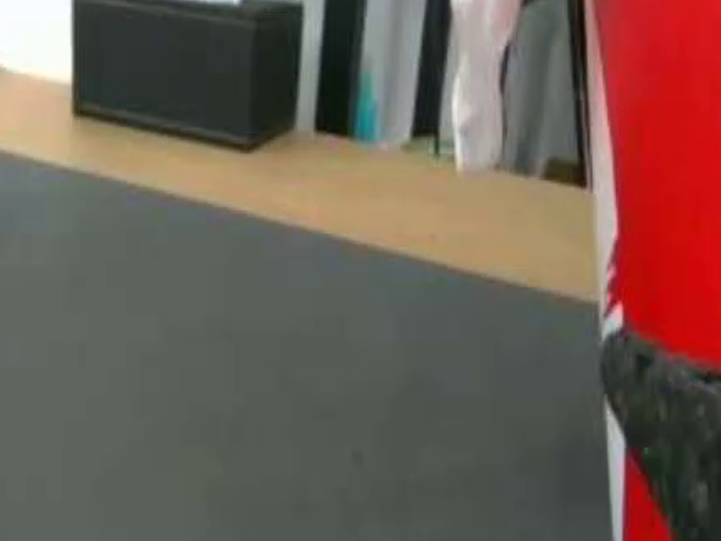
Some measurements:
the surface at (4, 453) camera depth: 32.9 cm.
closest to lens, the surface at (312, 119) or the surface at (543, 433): The surface at (543, 433).
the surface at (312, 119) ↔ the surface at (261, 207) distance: 46.1 cm.
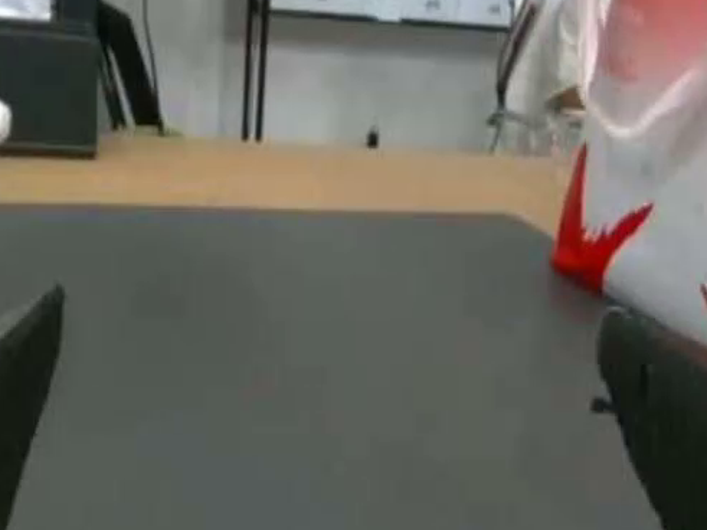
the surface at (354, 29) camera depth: 320.3 cm.
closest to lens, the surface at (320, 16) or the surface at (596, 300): The surface at (596, 300).
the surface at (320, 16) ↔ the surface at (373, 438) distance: 273.0 cm.
